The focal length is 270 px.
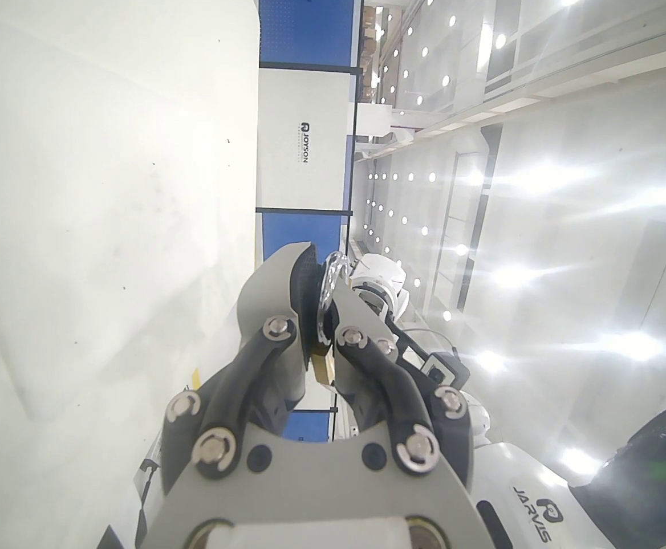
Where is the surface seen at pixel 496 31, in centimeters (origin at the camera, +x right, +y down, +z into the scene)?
(245.8, -363.2, 377.5)

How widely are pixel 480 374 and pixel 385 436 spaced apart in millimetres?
4968

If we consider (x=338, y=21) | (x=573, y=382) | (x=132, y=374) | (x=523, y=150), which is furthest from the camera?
(x=523, y=150)

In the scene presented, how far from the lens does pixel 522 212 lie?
358.6cm

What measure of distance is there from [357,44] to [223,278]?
123.21 inches

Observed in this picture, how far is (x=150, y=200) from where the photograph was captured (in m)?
0.233

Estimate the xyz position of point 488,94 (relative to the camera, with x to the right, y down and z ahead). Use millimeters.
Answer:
(2448, -2834, 4124)

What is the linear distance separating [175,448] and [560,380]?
4.214 metres

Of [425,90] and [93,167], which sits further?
[425,90]

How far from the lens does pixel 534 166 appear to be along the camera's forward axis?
3426 mm

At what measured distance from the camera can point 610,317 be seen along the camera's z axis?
261.3cm

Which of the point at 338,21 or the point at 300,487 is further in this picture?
the point at 338,21

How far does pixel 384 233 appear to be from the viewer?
7529 millimetres

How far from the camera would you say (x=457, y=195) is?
4885 mm

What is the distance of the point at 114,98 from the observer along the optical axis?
0.178 meters

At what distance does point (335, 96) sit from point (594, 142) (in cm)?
280.0

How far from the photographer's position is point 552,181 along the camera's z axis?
3.185 m

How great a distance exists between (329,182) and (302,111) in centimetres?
76.6

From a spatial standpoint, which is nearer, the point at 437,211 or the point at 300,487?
the point at 300,487

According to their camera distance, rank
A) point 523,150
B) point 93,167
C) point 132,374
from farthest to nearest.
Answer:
point 523,150 → point 132,374 → point 93,167

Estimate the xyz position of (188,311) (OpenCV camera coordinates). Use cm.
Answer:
(-18.2, 4.7, 33.8)

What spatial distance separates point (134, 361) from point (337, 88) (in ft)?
10.376

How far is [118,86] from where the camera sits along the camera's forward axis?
0.181m
